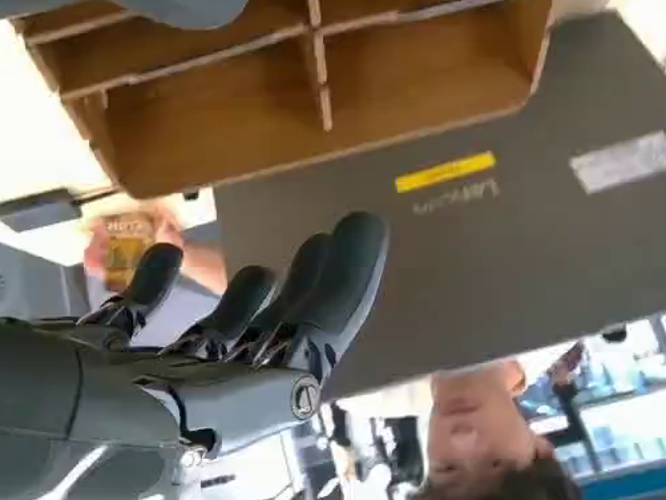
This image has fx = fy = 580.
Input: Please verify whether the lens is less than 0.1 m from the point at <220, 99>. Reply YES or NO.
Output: NO
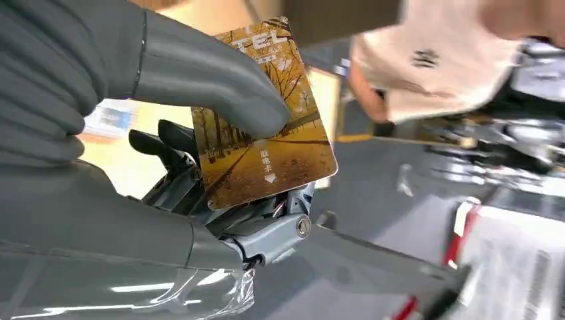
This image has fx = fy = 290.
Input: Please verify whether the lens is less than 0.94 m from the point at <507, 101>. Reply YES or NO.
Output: NO
